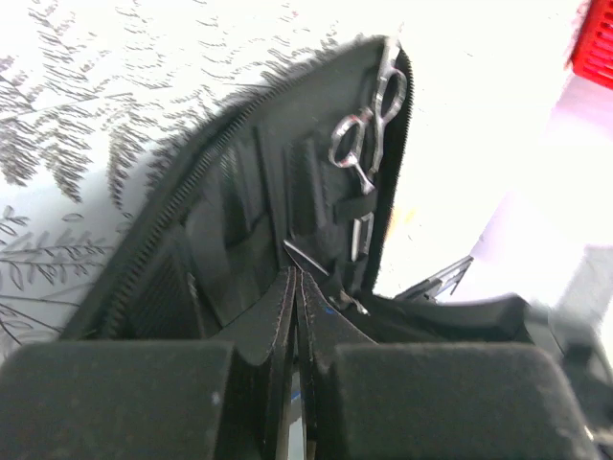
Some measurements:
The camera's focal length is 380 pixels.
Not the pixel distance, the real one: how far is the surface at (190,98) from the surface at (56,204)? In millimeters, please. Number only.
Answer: 49
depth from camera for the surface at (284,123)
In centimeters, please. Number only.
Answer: 15.0
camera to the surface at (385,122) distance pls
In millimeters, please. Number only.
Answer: 205
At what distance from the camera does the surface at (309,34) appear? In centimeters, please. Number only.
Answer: 14.0
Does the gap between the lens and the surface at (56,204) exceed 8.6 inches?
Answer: No.
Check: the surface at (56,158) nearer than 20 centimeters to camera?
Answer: Yes.
